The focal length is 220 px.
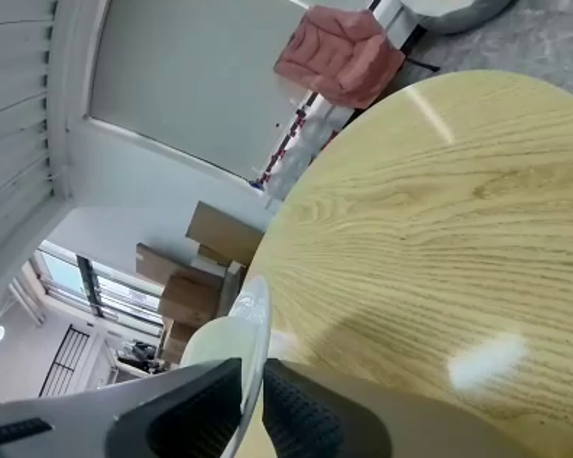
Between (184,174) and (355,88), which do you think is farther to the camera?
(184,174)

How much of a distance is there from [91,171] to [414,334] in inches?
118.90

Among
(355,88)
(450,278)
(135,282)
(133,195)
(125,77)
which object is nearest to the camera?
(450,278)

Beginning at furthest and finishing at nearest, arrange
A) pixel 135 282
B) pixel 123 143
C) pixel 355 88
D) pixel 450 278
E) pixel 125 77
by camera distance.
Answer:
pixel 135 282, pixel 123 143, pixel 125 77, pixel 355 88, pixel 450 278

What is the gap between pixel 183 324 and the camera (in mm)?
2551

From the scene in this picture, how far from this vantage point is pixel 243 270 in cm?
262.7

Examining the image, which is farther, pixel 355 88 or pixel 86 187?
pixel 86 187

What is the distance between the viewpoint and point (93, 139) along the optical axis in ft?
5.693

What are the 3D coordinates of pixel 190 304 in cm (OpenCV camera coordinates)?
(-118.2, 92.4, 243.2)

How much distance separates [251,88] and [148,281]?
10.317 feet

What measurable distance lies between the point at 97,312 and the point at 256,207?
569.5cm

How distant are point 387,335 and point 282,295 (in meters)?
0.182

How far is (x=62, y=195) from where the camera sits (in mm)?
1918

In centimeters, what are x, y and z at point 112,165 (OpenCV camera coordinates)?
(-186.8, -76.1, 193.6)

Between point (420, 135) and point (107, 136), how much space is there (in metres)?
2.627

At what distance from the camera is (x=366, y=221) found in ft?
0.741

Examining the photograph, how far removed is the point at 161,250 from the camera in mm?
2708

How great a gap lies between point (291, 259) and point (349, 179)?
0.469 ft

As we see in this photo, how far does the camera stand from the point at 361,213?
9.47 inches

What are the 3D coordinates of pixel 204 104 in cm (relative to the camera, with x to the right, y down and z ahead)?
(-71.4, -117.1, 182.6)

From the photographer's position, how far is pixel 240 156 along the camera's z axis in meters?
2.171

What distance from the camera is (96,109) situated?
5.494 ft

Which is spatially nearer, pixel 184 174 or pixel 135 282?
pixel 184 174
